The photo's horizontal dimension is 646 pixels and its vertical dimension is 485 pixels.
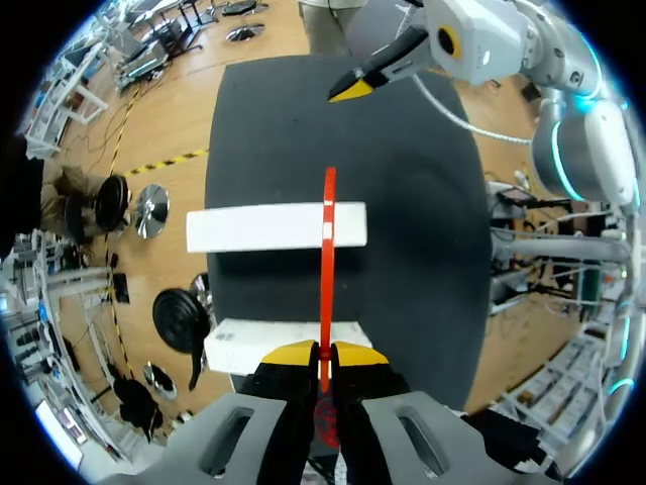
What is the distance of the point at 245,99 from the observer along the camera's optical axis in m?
0.386

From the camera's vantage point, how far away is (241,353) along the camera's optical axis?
293 millimetres

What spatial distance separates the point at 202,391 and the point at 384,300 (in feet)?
5.356

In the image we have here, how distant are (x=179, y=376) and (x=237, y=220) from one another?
1672 mm

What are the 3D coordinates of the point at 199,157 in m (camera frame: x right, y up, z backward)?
(-0.834, 0.602, -1.114)

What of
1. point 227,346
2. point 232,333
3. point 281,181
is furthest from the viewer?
point 281,181

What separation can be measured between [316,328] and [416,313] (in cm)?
22.5

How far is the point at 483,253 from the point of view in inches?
17.70

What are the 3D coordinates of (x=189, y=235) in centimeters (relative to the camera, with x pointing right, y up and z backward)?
(-21.4, 2.1, -28.1)

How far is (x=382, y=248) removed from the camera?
1.387ft

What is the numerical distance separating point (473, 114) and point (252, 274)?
86.43 inches

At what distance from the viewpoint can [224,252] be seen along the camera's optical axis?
15.47 inches

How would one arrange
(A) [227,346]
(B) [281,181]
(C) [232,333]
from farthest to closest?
(B) [281,181]
(C) [232,333]
(A) [227,346]

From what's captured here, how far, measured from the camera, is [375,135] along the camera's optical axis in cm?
41.8

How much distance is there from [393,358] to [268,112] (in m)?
0.624

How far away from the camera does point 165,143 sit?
1075 mm

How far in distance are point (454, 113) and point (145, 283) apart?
188.7 cm

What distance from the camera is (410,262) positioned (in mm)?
430

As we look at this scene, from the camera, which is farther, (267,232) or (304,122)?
(304,122)

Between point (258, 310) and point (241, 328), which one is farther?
point (258, 310)

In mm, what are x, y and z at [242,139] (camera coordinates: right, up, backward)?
(-182, 235, -389)

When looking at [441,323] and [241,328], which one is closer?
[241,328]

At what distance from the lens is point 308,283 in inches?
16.18
